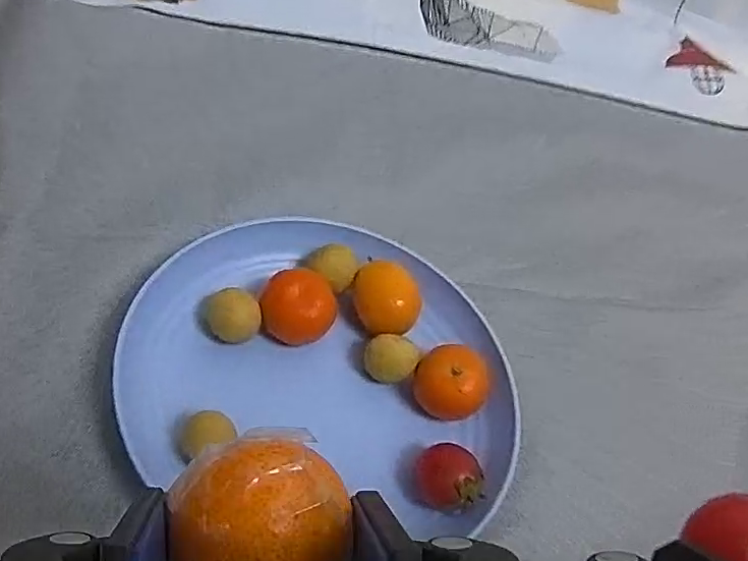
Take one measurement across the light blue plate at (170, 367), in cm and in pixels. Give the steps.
Physical size ≈ 19.6 cm
Edge pixels: (120, 329), (518, 408)
Apparent size = √((518 - 120)² + (408 - 329)²) = 406 px
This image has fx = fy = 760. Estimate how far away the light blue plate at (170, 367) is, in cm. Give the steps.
Depth = focal length × physical size / apparent size = 760 × 19.6 / 406 = 36.7 cm
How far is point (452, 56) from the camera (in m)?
0.54
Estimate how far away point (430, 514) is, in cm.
33.8
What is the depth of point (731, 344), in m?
0.43
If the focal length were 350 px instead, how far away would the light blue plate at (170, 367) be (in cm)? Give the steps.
Depth = focal length × physical size / apparent size = 350 × 19.6 / 406 = 16.9 cm
